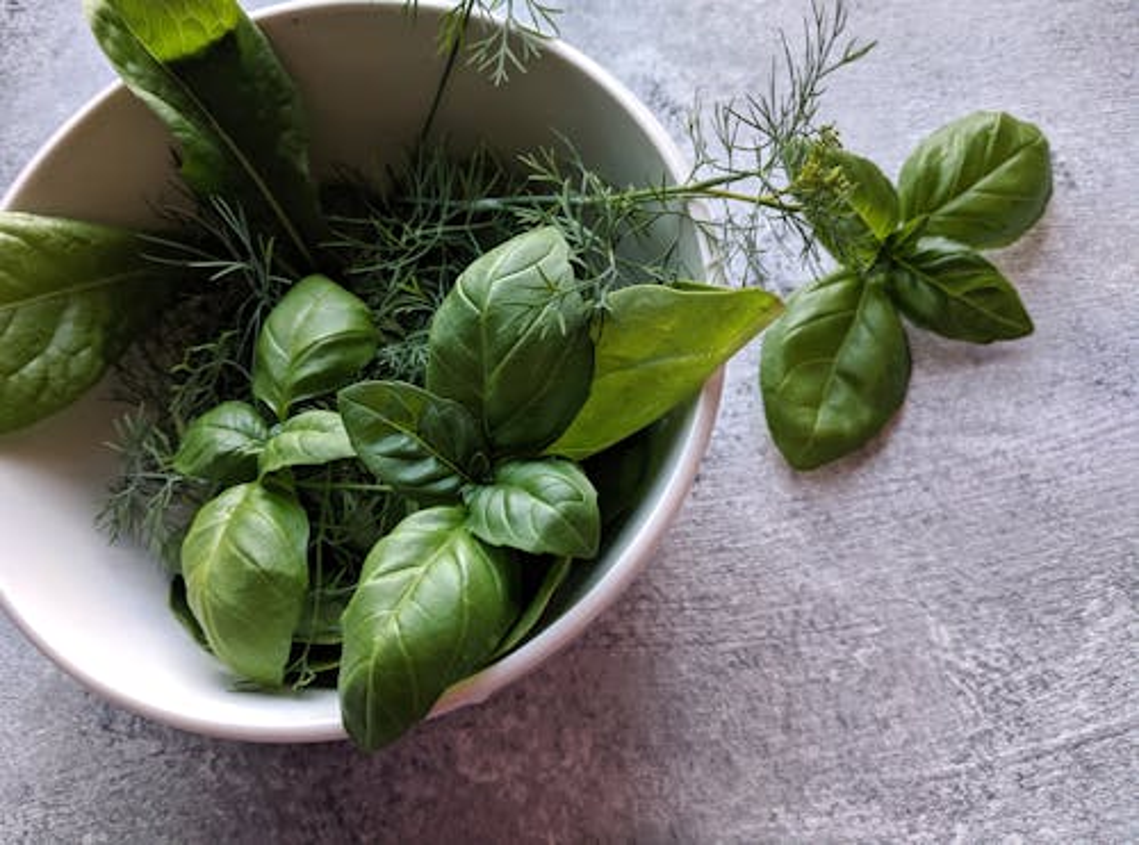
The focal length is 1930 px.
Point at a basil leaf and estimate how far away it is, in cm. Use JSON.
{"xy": [420, 622], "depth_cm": 43.3}
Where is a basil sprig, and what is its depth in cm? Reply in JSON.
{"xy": [898, 276], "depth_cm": 56.6}
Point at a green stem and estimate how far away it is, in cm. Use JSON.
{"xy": [632, 194], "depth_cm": 47.4}
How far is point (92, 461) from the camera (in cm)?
51.0
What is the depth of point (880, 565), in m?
0.567
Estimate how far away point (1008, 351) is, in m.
0.582
